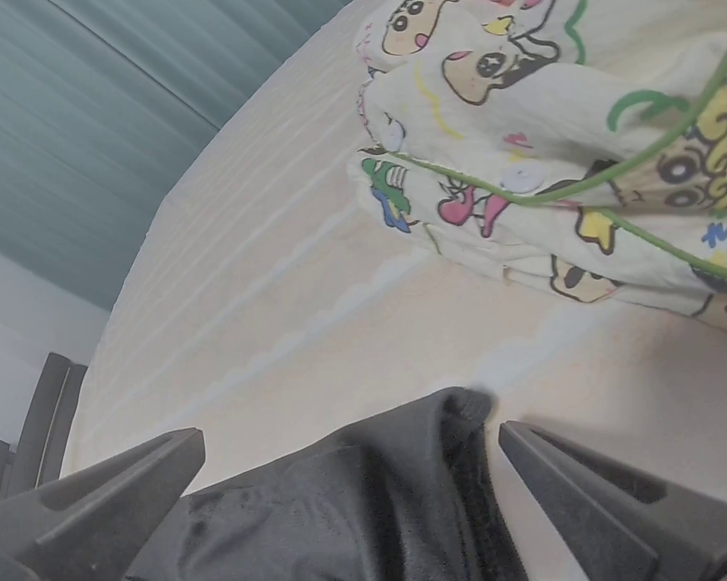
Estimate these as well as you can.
Give the depth of the spot at pixel (419, 358) relative to the camera.
Around 14.3 cm
How far do you reckon the spot at pixel (217, 213) is from the spot at pixel (382, 104)?
Around 39.3 cm
From where this photo was taken, how far away is the spot at pixel (217, 213)?
Around 46.6 cm
How far into the scene is the spot at pixel (583, 454), counting from the camera?
Around 6.6 cm
Distance from camera to the spot at pixel (587, 84): does it exceed 3 cm?
Yes
